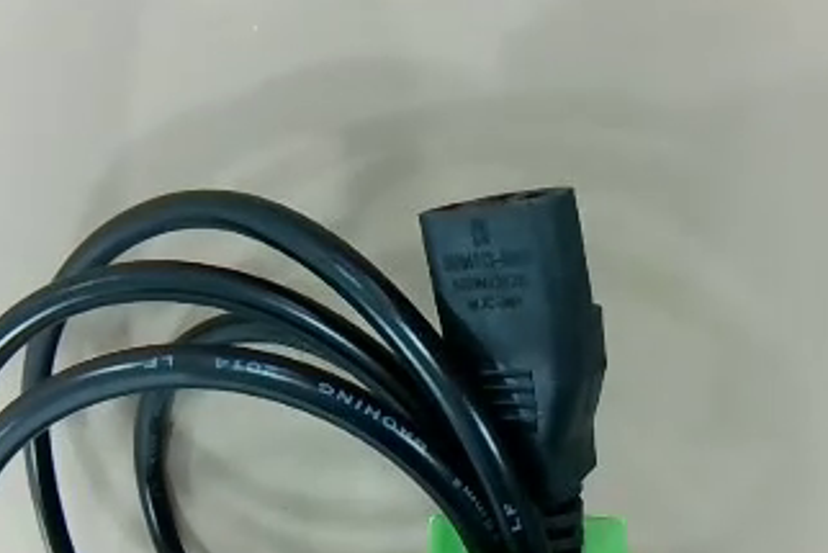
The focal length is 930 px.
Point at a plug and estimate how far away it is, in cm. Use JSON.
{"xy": [518, 302], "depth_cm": 12.6}
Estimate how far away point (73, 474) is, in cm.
21.2
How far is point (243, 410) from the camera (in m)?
0.202
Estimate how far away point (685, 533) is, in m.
0.207
